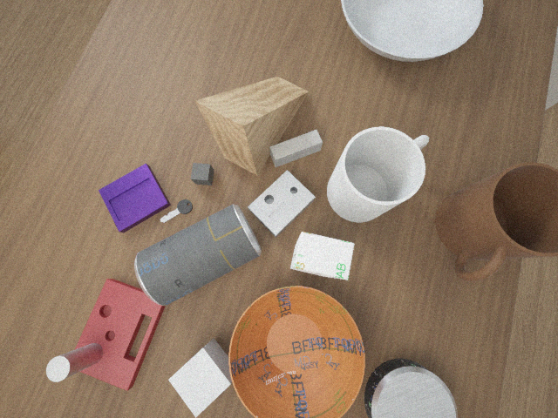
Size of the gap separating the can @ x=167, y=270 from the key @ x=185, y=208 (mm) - 34 mm
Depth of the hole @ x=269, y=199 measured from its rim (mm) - 19 mm
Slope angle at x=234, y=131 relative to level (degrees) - 90°
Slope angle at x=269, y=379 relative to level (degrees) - 51°
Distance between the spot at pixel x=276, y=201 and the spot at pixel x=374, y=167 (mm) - 133 mm
